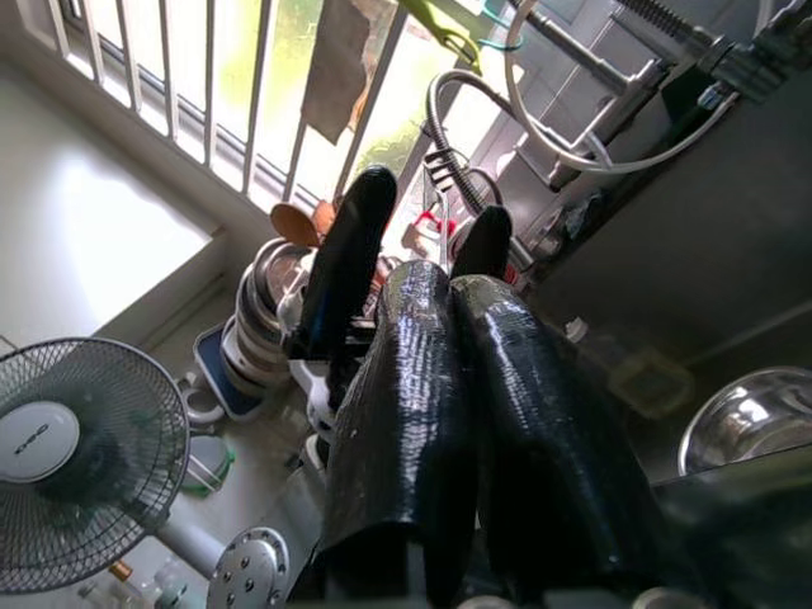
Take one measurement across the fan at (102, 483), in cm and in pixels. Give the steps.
Real span ≈ 34.3 cm
Edge pixels: (88, 339), (111, 564)
Span in pixels = sqrt((111 - 88)^2 + (564 - 339)^2) = 226 px
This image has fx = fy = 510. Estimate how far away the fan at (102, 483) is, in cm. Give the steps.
Depth = focal length * real span / span in pixels = 510 * 34.3 / 226 = 77.4 cm
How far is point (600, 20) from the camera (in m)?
0.517
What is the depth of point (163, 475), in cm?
82.4
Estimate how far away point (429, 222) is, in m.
0.811
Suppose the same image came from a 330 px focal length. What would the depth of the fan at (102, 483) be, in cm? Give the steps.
Depth = focal length * real span / span in pixels = 330 * 34.3 / 226 = 50.1 cm
